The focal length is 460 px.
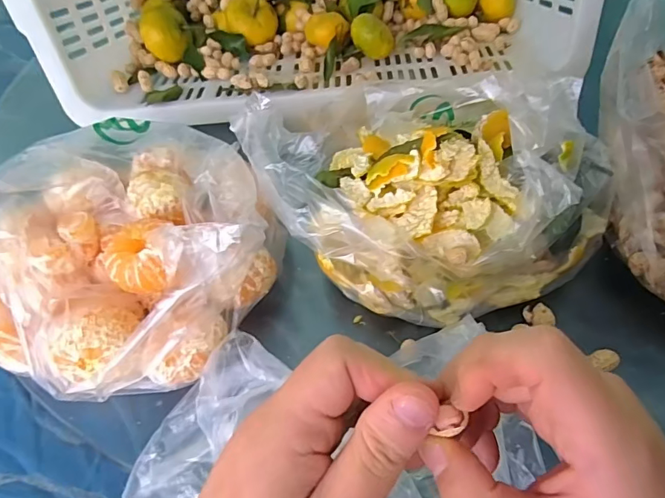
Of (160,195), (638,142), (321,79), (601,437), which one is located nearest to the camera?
(601,437)

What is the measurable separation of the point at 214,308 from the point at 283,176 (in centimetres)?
10.1

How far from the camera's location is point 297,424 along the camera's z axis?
16.1cm

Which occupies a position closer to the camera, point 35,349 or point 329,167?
point 35,349

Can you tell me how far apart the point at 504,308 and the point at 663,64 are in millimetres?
237

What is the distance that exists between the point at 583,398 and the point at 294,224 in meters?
0.22

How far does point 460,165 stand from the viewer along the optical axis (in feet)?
1.01

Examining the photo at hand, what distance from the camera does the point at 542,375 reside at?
14.2cm

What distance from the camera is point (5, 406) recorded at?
0.37 meters

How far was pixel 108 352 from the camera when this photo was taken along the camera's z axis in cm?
30.6

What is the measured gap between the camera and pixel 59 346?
1.010 ft

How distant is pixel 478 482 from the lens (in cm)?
15.6

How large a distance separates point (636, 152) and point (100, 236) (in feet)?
1.26

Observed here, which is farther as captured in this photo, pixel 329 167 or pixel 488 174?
pixel 329 167

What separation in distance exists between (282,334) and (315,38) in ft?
1.08

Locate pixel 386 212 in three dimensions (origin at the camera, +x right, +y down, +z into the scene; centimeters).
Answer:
(4.0, -2.6, 32.7)

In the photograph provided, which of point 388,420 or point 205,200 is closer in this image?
point 388,420

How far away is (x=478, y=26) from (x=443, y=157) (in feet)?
0.96

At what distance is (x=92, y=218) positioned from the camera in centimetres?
35.4

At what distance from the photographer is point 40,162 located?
34.9cm

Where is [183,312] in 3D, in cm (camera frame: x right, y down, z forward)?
(-9.2, 4.0, 29.8)

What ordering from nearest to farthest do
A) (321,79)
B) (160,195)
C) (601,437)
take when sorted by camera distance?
(601,437) → (160,195) → (321,79)

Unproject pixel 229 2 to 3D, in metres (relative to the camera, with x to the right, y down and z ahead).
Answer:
(-0.113, -0.278, 0.536)
